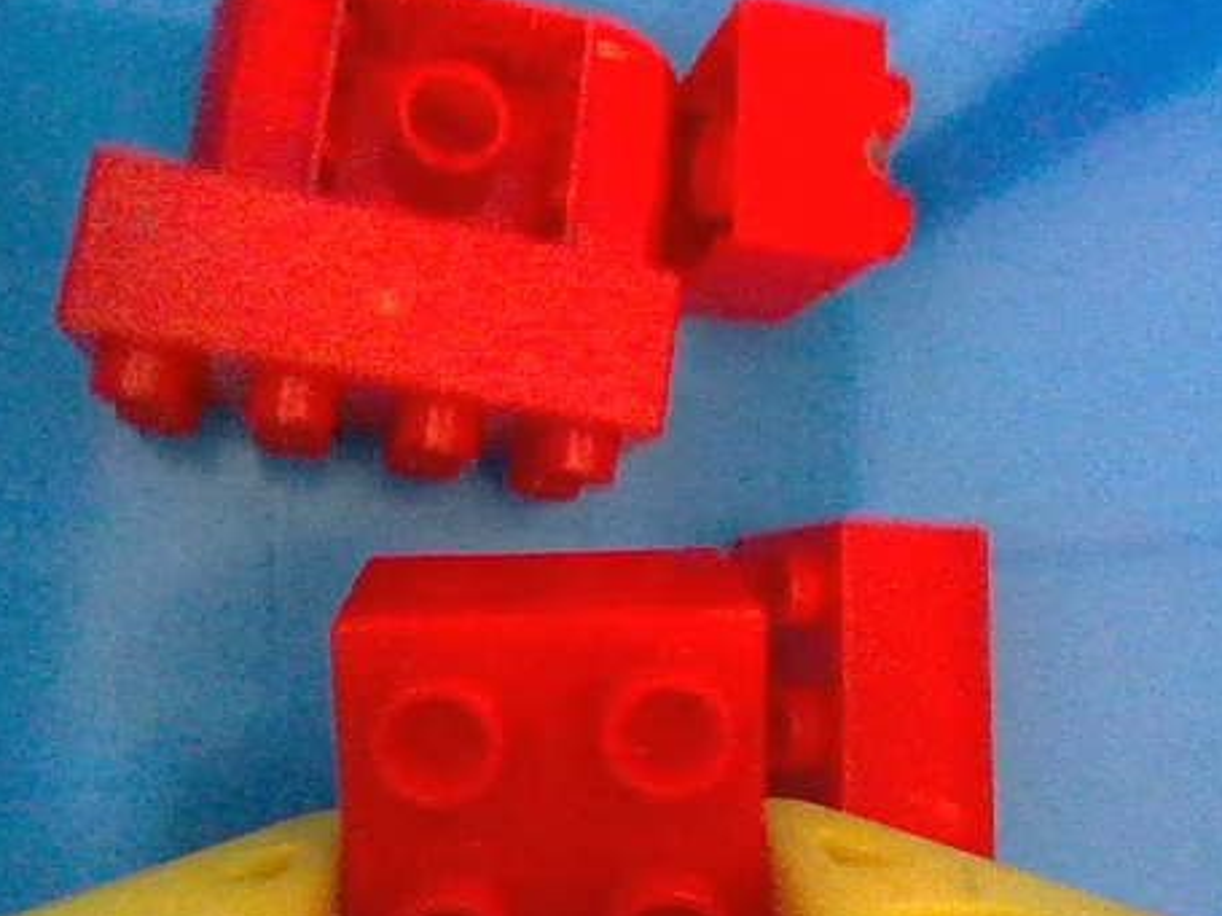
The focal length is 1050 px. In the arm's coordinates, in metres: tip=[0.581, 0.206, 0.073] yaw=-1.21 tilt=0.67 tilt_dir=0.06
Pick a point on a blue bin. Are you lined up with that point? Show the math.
Blue bin: pixel (4, 635)
Spot straight below the gripper: (560, 857)
Gap right in the picture ≈ -0.059 m
Gap up in the picture ≈ 0.022 m
Picture right, in the arm's axes = (cos(yaw), sin(yaw)) = (cos(-1.21), sin(-1.21)) = (0.353, -0.936)
Picture up, in the arm's axes = (-sin(yaw), cos(yaw)) = (0.936, 0.353)
Move = gap right * picture right + gap up * picture up = -0.059 * (0.353, -0.936) + 0.022 * (0.936, 0.353) = (0.000, 0.063) m
Goal = tip + move = (0.581, 0.206) + (0.000, 0.063) = (0.581, 0.269) m
Length of the move = sqrt(0.000^2 + 0.063^2) = 0.063 m
Lined up (within 0.02 m)? 0.063 >= 0.02, so no
